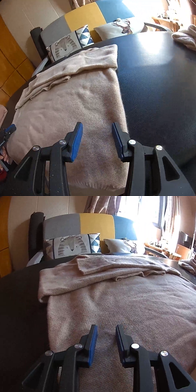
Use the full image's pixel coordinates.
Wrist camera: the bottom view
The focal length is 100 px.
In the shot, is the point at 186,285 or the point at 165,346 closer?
the point at 165,346

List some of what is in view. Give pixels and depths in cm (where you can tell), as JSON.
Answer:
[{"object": "tiger cushion", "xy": [72, 246], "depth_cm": 75.7}, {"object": "beige knit sweater", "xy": [131, 304], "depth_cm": 16.0}, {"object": "dark round table", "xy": [12, 301]}, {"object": "deer cushion", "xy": [123, 245], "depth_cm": 87.6}]

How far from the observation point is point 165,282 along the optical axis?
0.235m

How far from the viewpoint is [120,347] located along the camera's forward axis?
0.075 metres

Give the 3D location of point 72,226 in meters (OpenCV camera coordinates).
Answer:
(-0.258, -0.667, 0.778)

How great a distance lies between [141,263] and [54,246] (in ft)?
2.415

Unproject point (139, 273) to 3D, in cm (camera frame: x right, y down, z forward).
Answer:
(11.0, -5.7, 24.6)

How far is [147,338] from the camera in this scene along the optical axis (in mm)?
107

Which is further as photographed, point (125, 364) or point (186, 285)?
point (186, 285)

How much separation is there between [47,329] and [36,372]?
10.0 centimetres

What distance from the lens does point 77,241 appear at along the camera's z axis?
0.763 metres

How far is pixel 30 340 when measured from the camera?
11.5 cm

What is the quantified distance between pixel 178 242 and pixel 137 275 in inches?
107.34

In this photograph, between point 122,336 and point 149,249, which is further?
point 149,249

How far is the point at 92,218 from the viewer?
31.77 inches

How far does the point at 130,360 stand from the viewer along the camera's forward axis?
0.059 meters

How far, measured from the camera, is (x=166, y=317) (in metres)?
0.134

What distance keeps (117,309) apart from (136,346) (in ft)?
0.281
